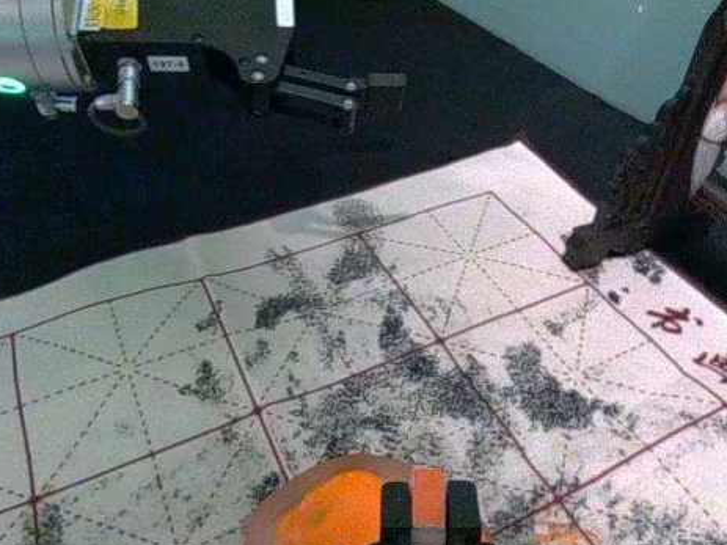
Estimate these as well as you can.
Find the distance between the point at (5, 523) and the camera. Report lengths in millimeters.
Answer: Around 252 millimeters.
Find the depth of the point at (594, 544). Report lengths in millimeters.
Answer: Around 235 millimeters.
Work out how far the point at (182, 252) is from the point at (534, 195). Report lengths in millimeters.
Answer: Around 226 millimeters.
distance camera the point at (534, 195)
Report lengths in millimeters.
Answer: Around 407 millimeters.
Please determine whether the point at (182, 252) is closer to the camera than the point at (352, 49). (yes/no)
Answer: Yes.
Which one is less deep in the scene, the point at (501, 168) or the point at (539, 283)?
Answer: The point at (539, 283).
